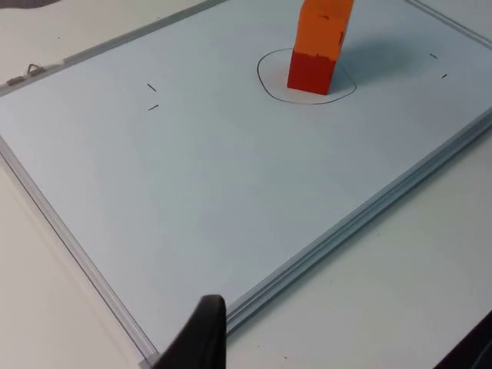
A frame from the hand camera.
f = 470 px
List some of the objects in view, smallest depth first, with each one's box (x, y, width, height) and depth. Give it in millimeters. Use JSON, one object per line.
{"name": "orange and red block", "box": [288, 0, 66, 95], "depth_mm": 492}
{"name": "whiteboard", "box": [0, 0, 492, 350], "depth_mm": 498}

